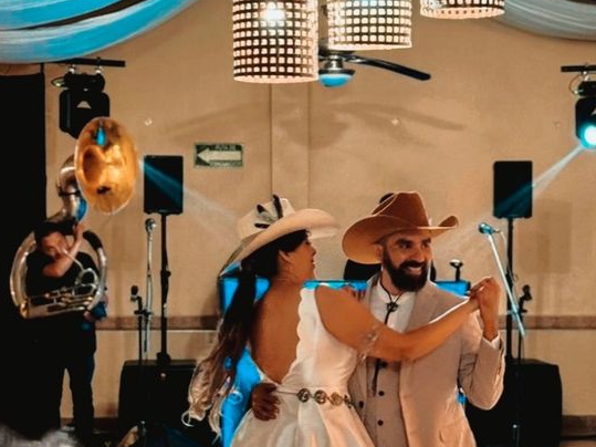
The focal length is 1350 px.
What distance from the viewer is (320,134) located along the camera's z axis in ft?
32.3

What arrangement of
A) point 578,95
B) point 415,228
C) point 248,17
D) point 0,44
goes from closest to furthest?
point 248,17 < point 415,228 < point 0,44 < point 578,95

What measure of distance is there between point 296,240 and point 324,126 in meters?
5.95

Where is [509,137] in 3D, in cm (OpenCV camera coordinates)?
(155, -63, 990)

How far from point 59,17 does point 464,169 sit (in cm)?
362

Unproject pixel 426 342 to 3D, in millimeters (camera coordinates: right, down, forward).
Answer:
(366, 339, 3847)

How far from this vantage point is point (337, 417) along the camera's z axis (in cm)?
391

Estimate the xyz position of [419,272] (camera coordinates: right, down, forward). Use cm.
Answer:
(37, 15, 409)

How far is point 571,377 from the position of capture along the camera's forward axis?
9886 millimetres

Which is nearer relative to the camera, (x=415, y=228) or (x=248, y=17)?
(x=248, y=17)

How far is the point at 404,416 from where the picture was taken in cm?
407

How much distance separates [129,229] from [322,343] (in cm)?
610

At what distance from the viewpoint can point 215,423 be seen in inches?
161

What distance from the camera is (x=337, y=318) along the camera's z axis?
151 inches

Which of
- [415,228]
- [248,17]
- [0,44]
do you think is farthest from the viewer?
[0,44]

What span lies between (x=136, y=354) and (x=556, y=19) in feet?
12.4

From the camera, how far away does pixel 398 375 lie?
4101 mm

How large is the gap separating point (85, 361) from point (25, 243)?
34.0 inches

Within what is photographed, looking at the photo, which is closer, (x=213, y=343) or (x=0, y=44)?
(x=213, y=343)

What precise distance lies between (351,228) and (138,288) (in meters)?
5.72

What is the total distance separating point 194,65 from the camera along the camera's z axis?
385 inches

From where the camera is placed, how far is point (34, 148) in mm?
9595

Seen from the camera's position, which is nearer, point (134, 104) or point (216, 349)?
point (216, 349)
